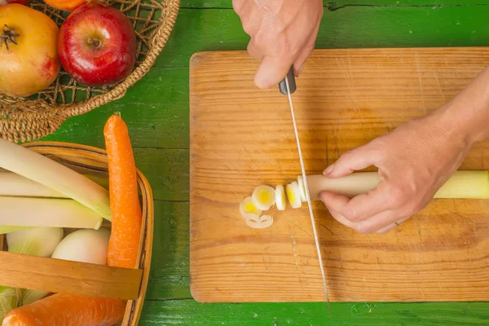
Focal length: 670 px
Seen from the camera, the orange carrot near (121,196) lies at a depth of 0.672 m.
